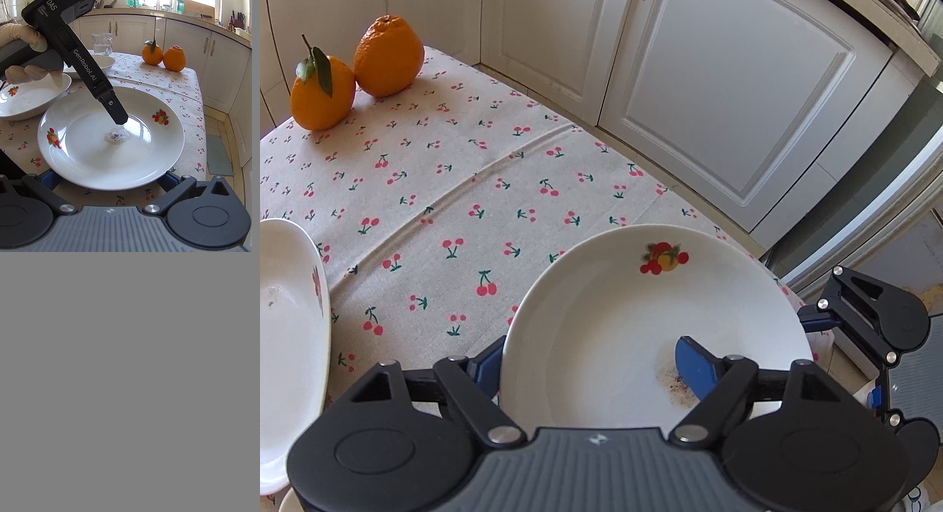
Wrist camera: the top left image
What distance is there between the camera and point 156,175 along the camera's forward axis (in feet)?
0.364

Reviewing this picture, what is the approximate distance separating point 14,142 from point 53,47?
5.84 inches

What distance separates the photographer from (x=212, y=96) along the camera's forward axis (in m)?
1.137

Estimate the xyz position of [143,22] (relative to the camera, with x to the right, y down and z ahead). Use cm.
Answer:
(17.2, -86.1, 98.1)

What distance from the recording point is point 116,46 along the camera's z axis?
1.199 meters

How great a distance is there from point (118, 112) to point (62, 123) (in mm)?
75

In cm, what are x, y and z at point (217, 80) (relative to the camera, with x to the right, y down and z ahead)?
(80.6, -39.8, 103.4)

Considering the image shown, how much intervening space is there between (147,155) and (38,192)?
0.118 metres

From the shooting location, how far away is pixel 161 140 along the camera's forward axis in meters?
0.167

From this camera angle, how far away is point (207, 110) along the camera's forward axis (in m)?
1.234

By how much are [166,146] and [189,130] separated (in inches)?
3.71

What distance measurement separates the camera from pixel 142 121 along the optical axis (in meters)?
0.198

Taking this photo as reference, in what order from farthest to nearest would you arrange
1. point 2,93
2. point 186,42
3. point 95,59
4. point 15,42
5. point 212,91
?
point 212,91, point 186,42, point 95,59, point 2,93, point 15,42

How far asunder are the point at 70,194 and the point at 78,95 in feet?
0.432

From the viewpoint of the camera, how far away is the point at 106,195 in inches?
5.21

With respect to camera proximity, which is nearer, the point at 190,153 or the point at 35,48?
the point at 35,48

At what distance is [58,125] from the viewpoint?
16.6 centimetres

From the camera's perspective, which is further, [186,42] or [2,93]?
[186,42]

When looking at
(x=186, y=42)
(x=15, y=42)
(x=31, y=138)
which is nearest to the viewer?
(x=15, y=42)

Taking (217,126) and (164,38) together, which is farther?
(217,126)

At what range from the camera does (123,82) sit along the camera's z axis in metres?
0.344

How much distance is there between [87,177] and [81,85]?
0.826 feet

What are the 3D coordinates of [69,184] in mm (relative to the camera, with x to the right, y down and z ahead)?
(-59, 61, 135)
